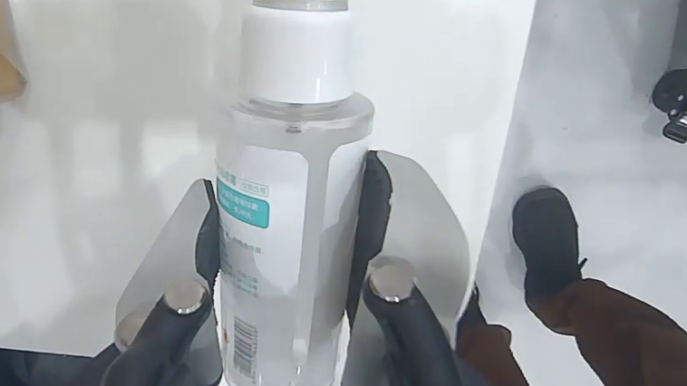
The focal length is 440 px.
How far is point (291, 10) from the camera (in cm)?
8.6
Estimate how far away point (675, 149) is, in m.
0.755
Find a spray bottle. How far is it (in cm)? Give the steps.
Location: (291, 146)
Opposite edges: (222, 122), (366, 143)
Span in the image = √((366 − 222)² + (143 − 122)²) = 146 px
Physical span ≈ 3.3 cm
Distance = focal length × physical span ÷ span in the image = 440 × 3.3 ÷ 146 = 9.9 cm
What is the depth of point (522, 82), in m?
0.735
